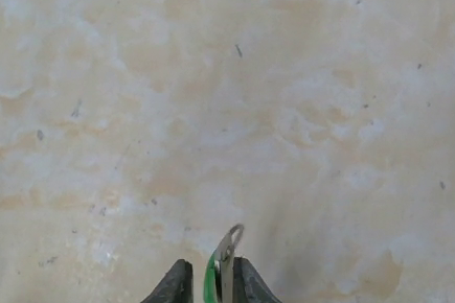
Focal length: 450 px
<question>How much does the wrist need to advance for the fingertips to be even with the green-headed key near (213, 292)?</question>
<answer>2.6 centimetres</answer>
